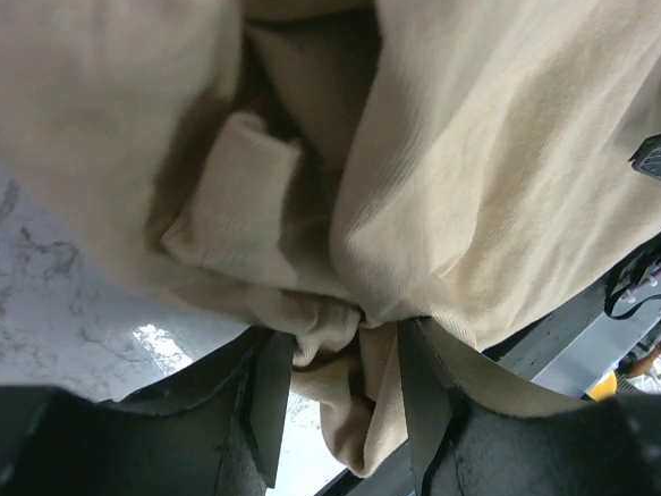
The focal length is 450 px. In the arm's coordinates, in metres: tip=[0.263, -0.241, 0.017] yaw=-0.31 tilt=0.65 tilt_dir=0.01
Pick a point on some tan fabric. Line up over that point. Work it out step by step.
Tan fabric: pixel (302, 171)
Spot straight below the gripper: (342, 306)
Error right in the image ~ -0.016 m
Error up in the image ~ 0.060 m
Image right, in the arm's axes = (cos(yaw), sin(yaw)) = (cos(-0.31), sin(-0.31)) = (0.952, -0.305)
Image up, in the arm's axes = (-sin(yaw), cos(yaw)) = (0.305, 0.952)
Move = error right * image right + error up * image up = -0.016 * (0.952, -0.305) + 0.060 * (0.305, 0.952) = (0.003, 0.062) m
New position = tip + move = (0.263, -0.241) + (0.003, 0.062) = (0.266, -0.179) m
Length of the move = sqrt(0.003**2 + 0.062**2) = 0.062 m
Lined up before moving (within 0.02 m)? 0.062 >= 0.02, so no
